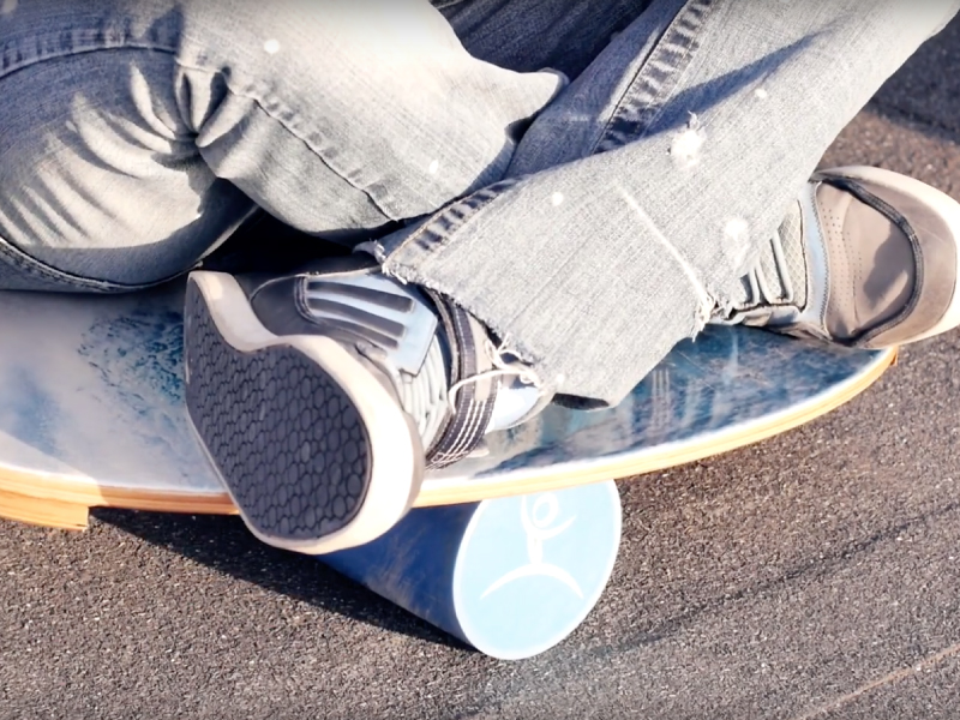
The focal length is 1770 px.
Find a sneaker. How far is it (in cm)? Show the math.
Location: (336, 394)
Edges: (189, 390), (541, 401)
Apparent size = √((541 − 189)² + (401 − 390)²) = 352 px
Physical size ≈ 22.0 cm
Depth = focal length × physical size ÷ apparent size = 1770 × 22.0 ÷ 352 = 110.6 cm
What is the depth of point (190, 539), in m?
1.292
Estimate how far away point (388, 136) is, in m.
1.116
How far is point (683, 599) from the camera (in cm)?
131.5
